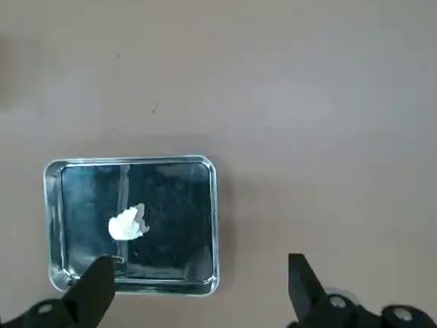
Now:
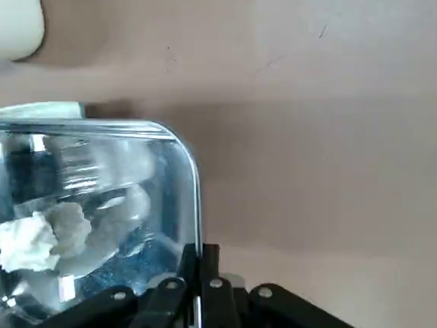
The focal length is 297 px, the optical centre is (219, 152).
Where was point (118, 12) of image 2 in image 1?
[4, 75]
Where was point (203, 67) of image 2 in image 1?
[62, 125]
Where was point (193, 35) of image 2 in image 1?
[57, 99]
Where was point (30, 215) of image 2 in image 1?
out of view
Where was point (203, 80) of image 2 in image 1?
[60, 135]
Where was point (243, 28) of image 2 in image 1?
[95, 99]
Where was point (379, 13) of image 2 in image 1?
[196, 100]
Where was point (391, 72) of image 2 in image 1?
[206, 147]
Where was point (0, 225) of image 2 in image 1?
out of view
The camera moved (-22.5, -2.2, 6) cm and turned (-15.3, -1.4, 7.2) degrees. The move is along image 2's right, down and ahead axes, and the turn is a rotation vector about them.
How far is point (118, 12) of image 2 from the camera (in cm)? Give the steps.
Match in image 1: (4, 75)
Lens distortion: small
Corrected for the turn = (4, 75) rotated by (15.3, 1.4, -7.2) degrees = (-19, 16)
Disparity in x = -19 − 118 = -137 px
Pixels from centre = -19 − 219 = -238 px
Depth = (focal length × move right − pixels from centre × move ahead) / disparity = (297 × (-22.5) − (-238) × 6) / (-137) = (-6682.5 − (-1428)) / (-137) = -5254.5 / (-137) = 38.4 cm
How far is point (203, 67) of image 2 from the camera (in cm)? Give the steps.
Match in image 1: (62, 125)
Lens distortion: small
Corrected for the turn = (62, 125) rotated by (15.3, 1.4, -7.2) degrees = (56, 63)
Disparity in x = 56 − 203 = -147 px
Pixels from centre = 56 − 219 = -163 px
Depth = (focal length × move right − pixels from centre × move ahead) / disparity = (297 × (-22.5) − (-163) × 6) / (-147) = (-6682.5 − (-978)) / (-147) = -5704.5 / (-147) = 38.8 cm
